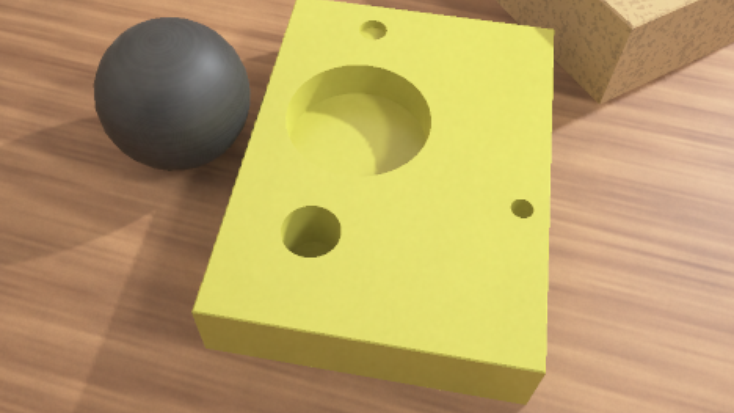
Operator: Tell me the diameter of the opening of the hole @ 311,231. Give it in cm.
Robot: 2.0 cm.
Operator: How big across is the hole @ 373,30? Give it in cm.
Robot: 1.1 cm.
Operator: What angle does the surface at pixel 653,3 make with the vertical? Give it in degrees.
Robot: 90 degrees.
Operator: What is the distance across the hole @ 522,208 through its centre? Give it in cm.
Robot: 0.8 cm.
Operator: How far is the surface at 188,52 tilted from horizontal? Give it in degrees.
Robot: 23 degrees.
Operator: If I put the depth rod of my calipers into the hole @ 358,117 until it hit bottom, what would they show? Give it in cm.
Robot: 1.6 cm.
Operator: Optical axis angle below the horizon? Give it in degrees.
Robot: 57 degrees.
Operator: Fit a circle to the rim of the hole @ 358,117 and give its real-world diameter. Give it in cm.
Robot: 5.4 cm.
